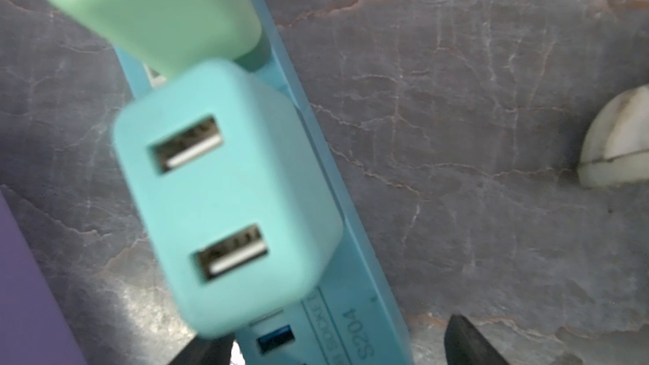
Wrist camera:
The arm must reach the teal adapter seen at [224, 201], starting from the teal strip seen at [367, 321]; which direction across the image is that, left or right? left
If something is placed just left of the teal adapter seen at [224, 201] in the picture, is it on the side of the teal adapter seen at [224, 201] that faces the teal strip seen at [367, 321]? no
